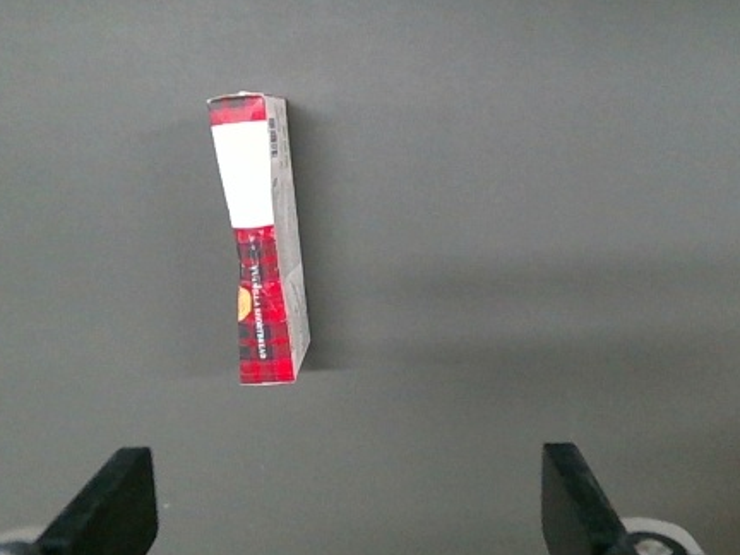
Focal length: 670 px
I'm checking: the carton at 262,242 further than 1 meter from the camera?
no
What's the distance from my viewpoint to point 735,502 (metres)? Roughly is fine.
0.58
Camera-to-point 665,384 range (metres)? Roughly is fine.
0.56
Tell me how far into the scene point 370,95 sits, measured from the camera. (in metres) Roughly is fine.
0.50
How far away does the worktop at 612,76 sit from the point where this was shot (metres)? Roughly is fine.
0.49
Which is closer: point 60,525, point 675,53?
point 60,525
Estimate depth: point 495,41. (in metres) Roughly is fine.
0.49
